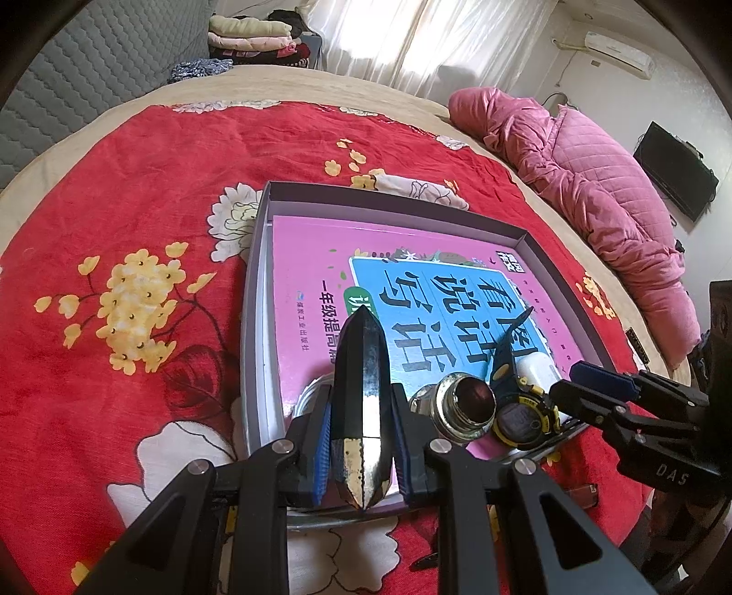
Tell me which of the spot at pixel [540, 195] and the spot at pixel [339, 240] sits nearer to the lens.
Closer: the spot at pixel [339, 240]
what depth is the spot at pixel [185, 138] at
Estimated at 25.9cm.
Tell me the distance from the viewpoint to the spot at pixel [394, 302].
19.3cm or so.
